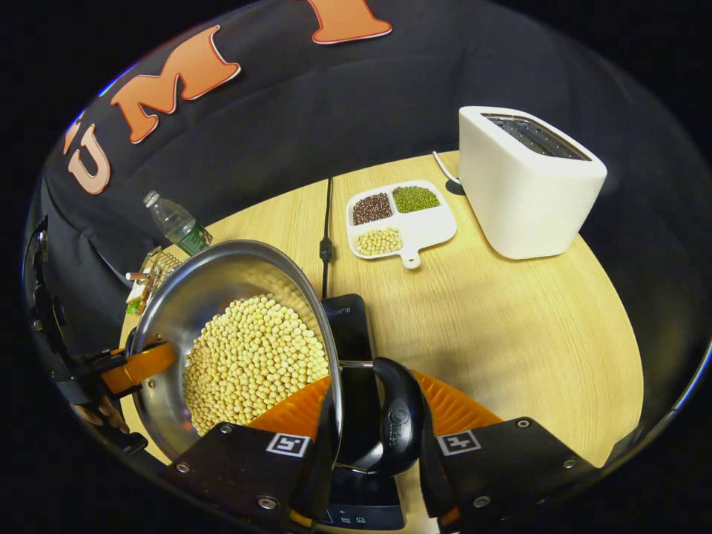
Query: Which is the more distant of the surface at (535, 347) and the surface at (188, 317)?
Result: surface at (188, 317)
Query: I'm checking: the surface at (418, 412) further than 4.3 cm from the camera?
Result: yes
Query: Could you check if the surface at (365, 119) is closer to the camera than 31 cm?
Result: no
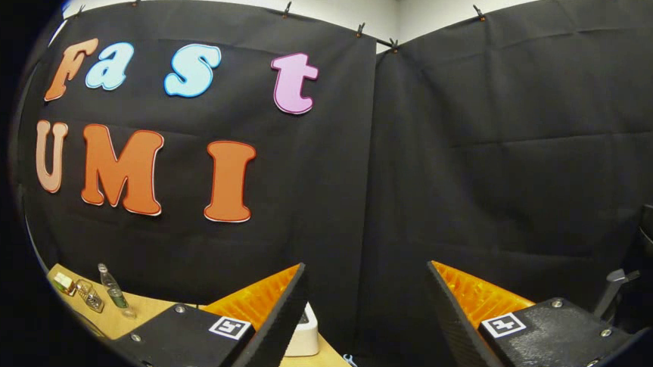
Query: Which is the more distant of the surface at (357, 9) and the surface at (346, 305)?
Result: surface at (357, 9)
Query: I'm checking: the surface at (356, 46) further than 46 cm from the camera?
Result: yes
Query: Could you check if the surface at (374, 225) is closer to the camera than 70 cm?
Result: no
